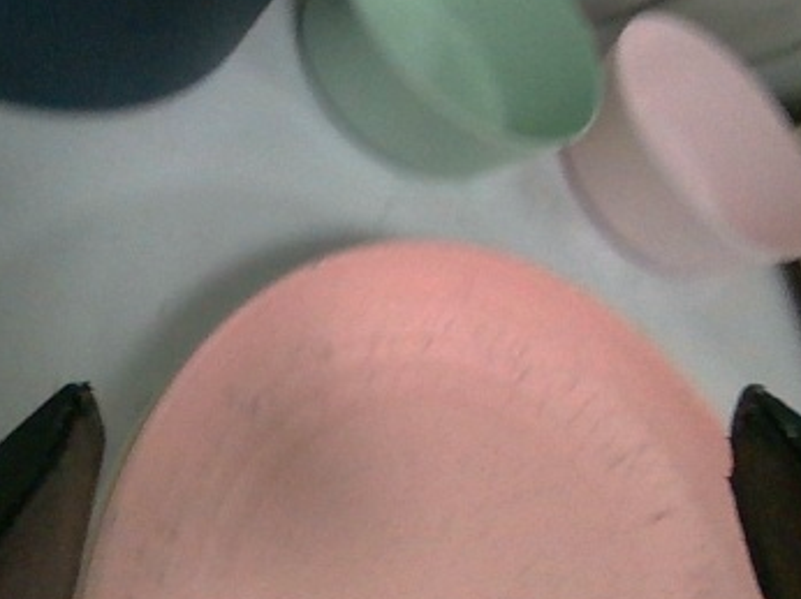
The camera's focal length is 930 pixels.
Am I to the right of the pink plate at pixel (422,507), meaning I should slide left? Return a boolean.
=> False
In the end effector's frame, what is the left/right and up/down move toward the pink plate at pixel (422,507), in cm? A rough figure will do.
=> Go 2 centimeters right and 13 centimeters down.
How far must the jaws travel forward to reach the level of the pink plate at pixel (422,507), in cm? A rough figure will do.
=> I'd say 10 centimeters.
